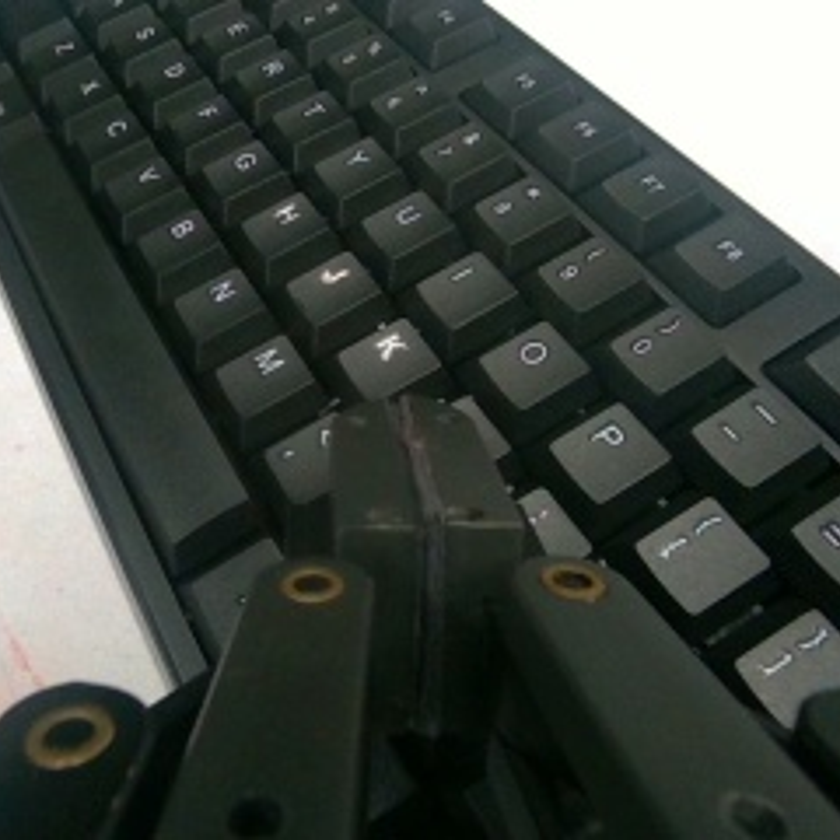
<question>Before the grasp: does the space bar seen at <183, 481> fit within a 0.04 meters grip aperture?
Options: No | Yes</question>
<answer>Yes</answer>
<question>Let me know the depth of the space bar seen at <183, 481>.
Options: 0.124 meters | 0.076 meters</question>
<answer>0.124 meters</answer>
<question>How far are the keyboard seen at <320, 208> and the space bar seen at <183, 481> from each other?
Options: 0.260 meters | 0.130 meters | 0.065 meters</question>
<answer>0.065 meters</answer>
